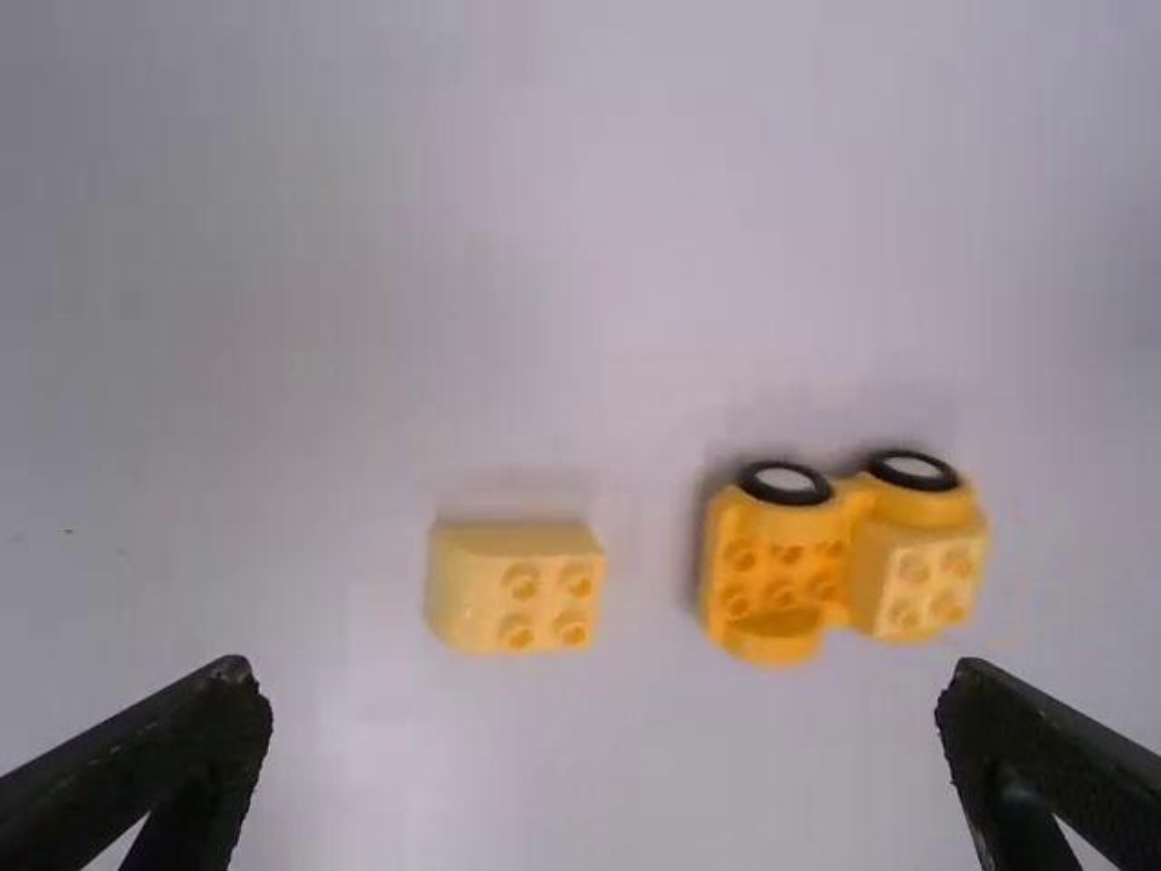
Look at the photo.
Is the block at (514, 588)'s width bigger than 12 centimeters?
No
Quick one: depth of the block at (514, 588)? Tell me briefly.
That's 19.6 centimeters.
Work out how far the wheel at (775, 481) is from the camera's viewpoint. Tell me briefly.
The depth is 21.4 centimeters.
